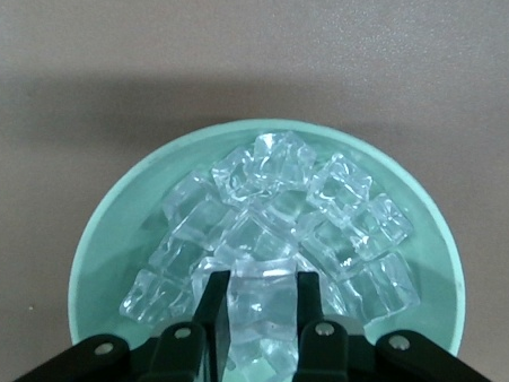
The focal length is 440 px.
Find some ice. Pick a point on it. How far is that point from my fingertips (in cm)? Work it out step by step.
Where the fingertips would meet: pixel (263, 296), depth ≈ 16.4 cm
Ice: pixel (339, 189), depth ≈ 16.2 cm
Forward = object depth - fingertip depth = 16.2 - 16.4 = -0.2 cm
Right of the fingertips ≈ 2.8 cm
Down from the fingertips ≈ -4.1 cm
Straight-line distance = √(forward² + right² + down²) = √((-0.2)² + 2.8² + (-4.1)²) = 5.0 cm
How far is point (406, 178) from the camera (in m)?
0.14
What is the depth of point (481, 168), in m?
0.19
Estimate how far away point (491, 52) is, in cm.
18.7
